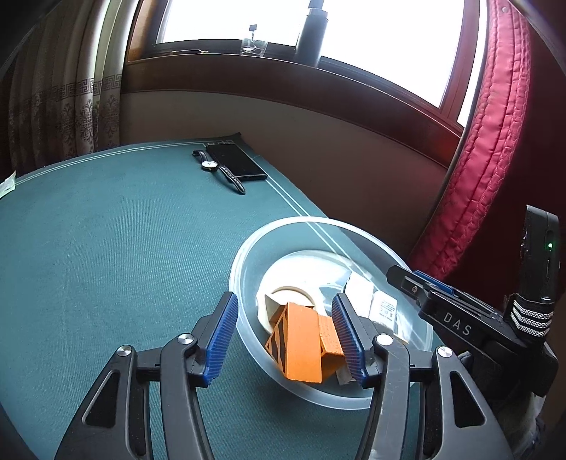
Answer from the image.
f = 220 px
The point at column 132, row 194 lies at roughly 27.1cm from the camera.
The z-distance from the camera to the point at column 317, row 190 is 60.9cm.
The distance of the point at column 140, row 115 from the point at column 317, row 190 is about 61.6cm.
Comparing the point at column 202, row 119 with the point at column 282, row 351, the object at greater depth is the point at column 202, row 119.
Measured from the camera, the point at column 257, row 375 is 15.3cm away.
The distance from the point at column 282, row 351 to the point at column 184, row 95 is 64.4cm.
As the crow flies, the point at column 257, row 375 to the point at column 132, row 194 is 30.2cm.
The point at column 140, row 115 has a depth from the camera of 49.3cm.
